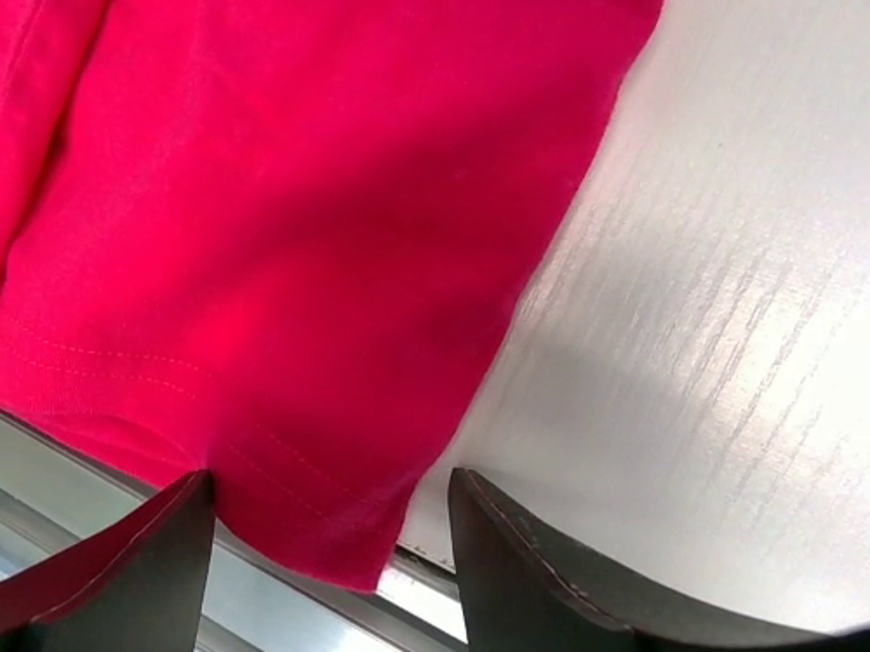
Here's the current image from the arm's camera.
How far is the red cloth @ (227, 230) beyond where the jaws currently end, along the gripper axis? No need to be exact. Around 4 cm forward.
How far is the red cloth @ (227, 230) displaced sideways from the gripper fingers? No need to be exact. Should be 2 cm to the left.
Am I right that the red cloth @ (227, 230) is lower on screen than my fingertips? No.
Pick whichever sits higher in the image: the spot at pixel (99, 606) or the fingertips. In the image, the fingertips appear higher than the spot at pixel (99, 606).
